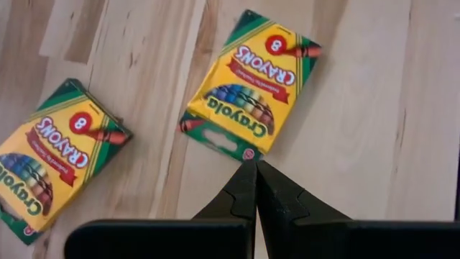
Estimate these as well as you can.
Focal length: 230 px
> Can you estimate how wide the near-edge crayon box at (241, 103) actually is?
My estimate is 3 inches.
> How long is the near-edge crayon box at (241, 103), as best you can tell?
It's about 4 inches long.
